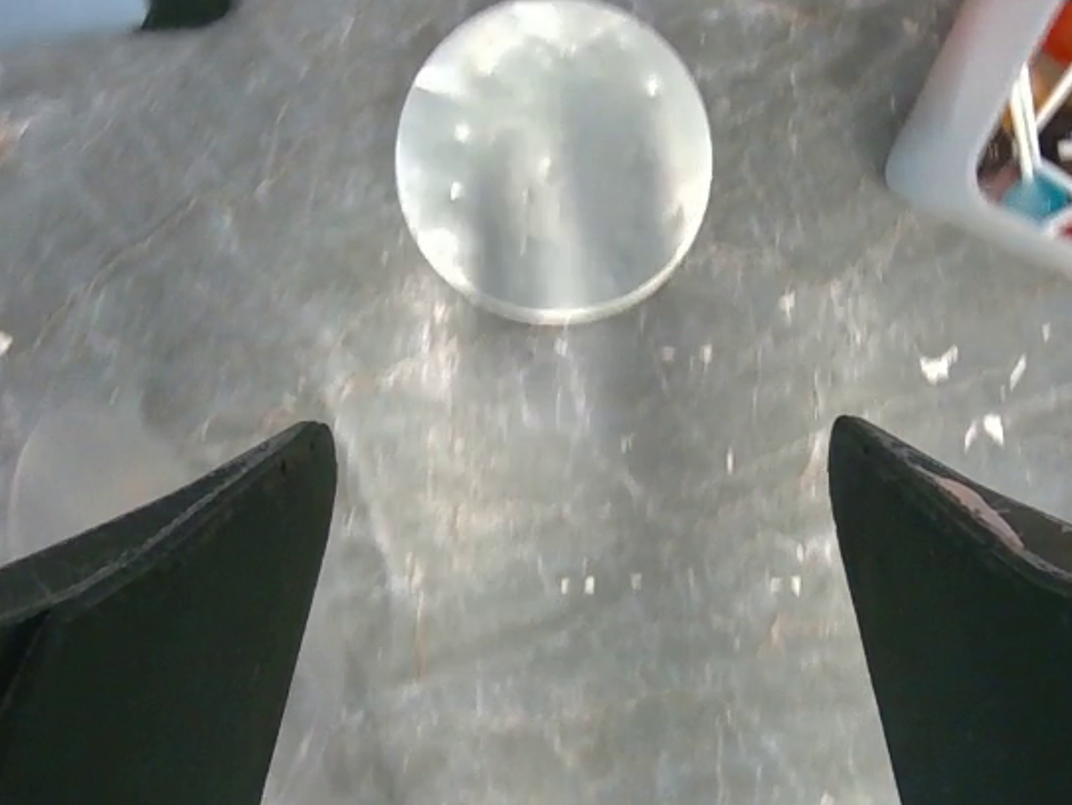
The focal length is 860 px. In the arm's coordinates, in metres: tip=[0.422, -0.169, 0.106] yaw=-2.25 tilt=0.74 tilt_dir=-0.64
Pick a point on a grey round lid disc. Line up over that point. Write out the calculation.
Grey round lid disc: pixel (554, 121)
Where the gripper would land: (591, 353)
Offset right in the image ≈ -0.009 m
Offset up in the image ≈ 0.062 m
Image right, in the arm's axes = (cos(yaw), sin(yaw)) = (cos(-2.25), sin(-2.25)) = (-0.628, -0.778)
Image up, in the arm's axes = (-sin(yaw), cos(yaw)) = (0.778, -0.628)
Move = offset right · image right + offset up · image up = -0.009 · (-0.628, -0.778) + 0.062 · (0.778, -0.628) = (0.054, -0.032) m
New position = tip + move = (0.422, -0.169) + (0.054, -0.032) = (0.476, -0.201) m
Length of the move = √(0.054² + (-0.032)²) = 0.063 m
Lined up to begin with (within 0.02 m)? 0.063 ≥ 0.02, so no
